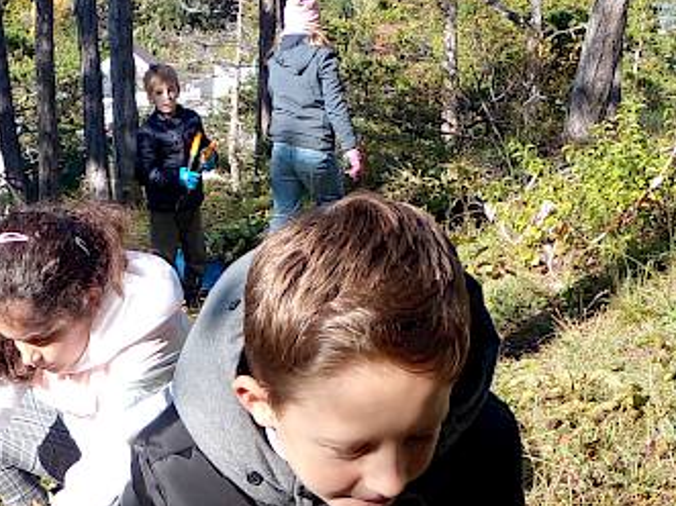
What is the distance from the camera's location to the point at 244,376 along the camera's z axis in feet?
4.18

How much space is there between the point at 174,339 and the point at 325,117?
401 centimetres

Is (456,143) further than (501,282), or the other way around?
(456,143)

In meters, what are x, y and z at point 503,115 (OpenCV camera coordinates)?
(1.62, -1.37, 11.66)

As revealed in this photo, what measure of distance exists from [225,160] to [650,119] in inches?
1093

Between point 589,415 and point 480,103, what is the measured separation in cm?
863

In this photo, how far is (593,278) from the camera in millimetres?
5989

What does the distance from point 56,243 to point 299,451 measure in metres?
1.20

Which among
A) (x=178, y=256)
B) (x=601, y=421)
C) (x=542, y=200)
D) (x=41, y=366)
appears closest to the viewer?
(x=41, y=366)

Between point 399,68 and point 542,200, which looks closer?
point 542,200

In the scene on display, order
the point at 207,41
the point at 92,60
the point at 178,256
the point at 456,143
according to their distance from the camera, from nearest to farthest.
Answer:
the point at 178,256 → the point at 456,143 → the point at 92,60 → the point at 207,41

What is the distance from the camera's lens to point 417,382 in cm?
120

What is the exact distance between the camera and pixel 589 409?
11.8 feet

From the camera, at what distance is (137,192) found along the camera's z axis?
62.1 feet

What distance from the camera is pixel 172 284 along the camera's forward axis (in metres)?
2.44

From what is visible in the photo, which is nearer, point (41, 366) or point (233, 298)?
point (233, 298)

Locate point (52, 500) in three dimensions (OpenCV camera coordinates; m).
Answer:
(-0.66, 0.57, 2.50)

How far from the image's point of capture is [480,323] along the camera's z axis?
1.34 metres

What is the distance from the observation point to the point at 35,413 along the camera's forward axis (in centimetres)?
261

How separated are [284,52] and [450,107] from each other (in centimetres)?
610

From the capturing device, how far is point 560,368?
446 centimetres

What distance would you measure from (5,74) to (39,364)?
1865 centimetres

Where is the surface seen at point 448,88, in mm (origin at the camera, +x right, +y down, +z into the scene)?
(1159, -1768, 12538)
